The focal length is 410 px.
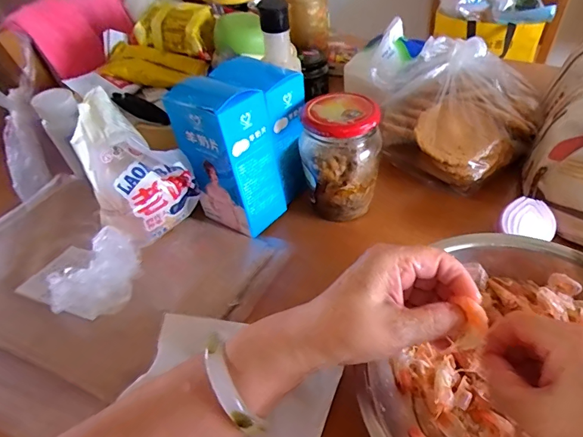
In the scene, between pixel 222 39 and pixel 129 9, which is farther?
pixel 129 9

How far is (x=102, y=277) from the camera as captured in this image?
40.4 cm

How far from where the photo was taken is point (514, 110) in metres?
0.486

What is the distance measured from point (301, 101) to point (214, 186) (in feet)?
0.441

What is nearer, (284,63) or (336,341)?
(336,341)

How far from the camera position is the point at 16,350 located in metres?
0.413

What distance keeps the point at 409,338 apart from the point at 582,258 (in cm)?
21.9

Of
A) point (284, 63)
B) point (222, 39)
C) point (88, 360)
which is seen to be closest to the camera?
point (88, 360)

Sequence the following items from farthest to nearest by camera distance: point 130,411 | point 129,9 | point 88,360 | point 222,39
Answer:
point 129,9 → point 222,39 → point 88,360 → point 130,411

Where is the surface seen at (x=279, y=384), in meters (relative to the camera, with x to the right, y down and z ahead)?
(-0.006, 0.111, 0.270)

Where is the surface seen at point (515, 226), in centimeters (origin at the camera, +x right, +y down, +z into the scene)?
(24.5, 0.9, 41.7)

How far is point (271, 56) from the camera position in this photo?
18.88 inches

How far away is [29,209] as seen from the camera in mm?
539

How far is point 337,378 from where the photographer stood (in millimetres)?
348

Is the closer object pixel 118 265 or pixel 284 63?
pixel 118 265

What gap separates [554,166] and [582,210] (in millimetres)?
59

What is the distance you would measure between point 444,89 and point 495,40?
693mm

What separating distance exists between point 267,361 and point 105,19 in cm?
67.3

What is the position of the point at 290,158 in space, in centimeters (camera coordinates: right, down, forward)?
(0.2, -6.9, 49.1)

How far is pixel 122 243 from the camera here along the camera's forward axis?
415 mm

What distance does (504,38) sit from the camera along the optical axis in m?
1.032

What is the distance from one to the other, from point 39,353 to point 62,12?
1.592ft

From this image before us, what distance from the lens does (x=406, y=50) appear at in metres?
0.646
